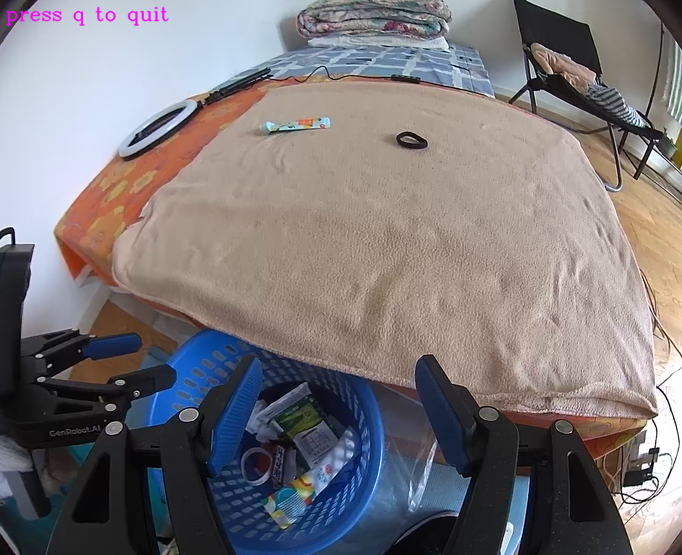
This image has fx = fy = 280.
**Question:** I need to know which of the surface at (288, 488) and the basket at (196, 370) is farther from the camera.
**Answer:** the basket at (196, 370)

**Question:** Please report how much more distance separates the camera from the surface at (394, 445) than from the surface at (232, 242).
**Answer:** 13.6 centimeters

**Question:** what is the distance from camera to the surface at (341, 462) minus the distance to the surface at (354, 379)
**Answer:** 8.5 centimeters

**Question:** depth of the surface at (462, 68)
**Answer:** 65.6 centimeters

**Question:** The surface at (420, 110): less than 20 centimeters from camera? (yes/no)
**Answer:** no

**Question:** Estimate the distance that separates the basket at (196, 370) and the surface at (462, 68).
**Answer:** 104.9 centimeters

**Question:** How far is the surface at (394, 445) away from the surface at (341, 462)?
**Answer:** 12.3 centimeters

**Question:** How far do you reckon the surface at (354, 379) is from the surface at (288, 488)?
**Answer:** 15.5 centimeters

